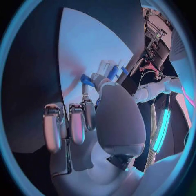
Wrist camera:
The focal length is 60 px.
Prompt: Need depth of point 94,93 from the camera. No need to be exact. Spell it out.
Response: ten inches

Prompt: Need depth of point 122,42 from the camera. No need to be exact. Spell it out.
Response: five inches

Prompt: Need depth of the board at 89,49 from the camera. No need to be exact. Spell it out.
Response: four inches

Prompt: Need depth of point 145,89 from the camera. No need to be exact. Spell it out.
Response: twelve inches

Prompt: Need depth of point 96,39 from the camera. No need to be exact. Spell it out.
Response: three inches

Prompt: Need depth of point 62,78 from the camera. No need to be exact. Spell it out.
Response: four inches

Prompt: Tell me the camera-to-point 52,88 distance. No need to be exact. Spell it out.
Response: four inches

